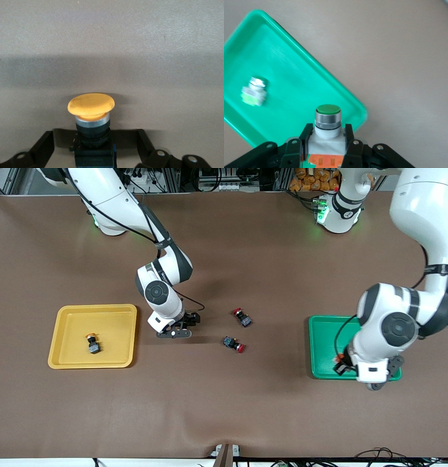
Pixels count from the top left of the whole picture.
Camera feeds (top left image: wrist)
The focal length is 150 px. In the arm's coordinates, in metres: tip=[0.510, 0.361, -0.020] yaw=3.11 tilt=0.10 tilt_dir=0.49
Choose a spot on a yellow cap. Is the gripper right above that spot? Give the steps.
Yellow cap: at (91, 104)
Spot straight below the gripper: (95, 133)
Offset right in the image ~ 0.003 m
Offset up in the image ~ 0.047 m
Image right, in the arm's axes = (cos(yaw), sin(yaw)) = (cos(3.11), sin(3.11)) = (-1.000, 0.032)
Image up, in the arm's axes = (-sin(yaw), cos(yaw)) = (-0.032, -1.000)
Move = offset right * image right + offset up * image up = 0.003 * (-1.000, 0.032) + 0.047 * (-0.032, -1.000) = (-0.005, -0.047) m
New position = tip + move = (0.510, 0.361) + (-0.005, -0.047) = (0.505, 0.314) m
Length of the move = sqrt((-0.005)**2 + (-0.047)**2) = 0.047 m
Lined up (within 0.02 m)? 0.047 >= 0.02, so no
